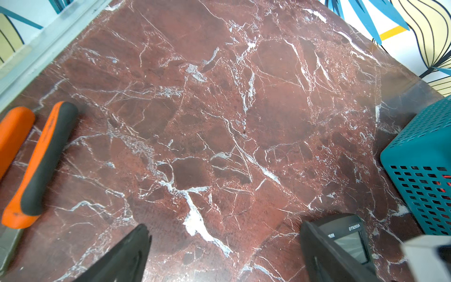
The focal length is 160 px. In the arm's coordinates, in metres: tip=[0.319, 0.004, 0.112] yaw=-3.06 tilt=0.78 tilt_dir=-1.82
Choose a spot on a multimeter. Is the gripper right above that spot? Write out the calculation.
Multimeter: pixel (343, 227)
Spot straight below the gripper: (199, 207)
Error right in the image ≈ 0.181 m
Error up in the image ≈ -0.027 m
Image right, in the arm's axes = (cos(yaw), sin(yaw)) = (cos(-3.06), sin(-3.06)) = (-0.997, -0.082)
Image up, in the arm's axes = (-sin(yaw), cos(yaw)) = (0.082, -0.997)
Move = error right × image right + error up × image up = 0.181 × (-0.997, -0.082) + (-0.027) × (0.082, -0.997) = (-0.183, 0.012) m
Target = tip + move = (0.319, 0.004) + (-0.183, 0.012) = (0.136, 0.016) m
Length of the move = √((-0.183)² + 0.012²) = 0.183 m
Lined up (within 0.02 m)? 0.183 ≥ 0.02, so no
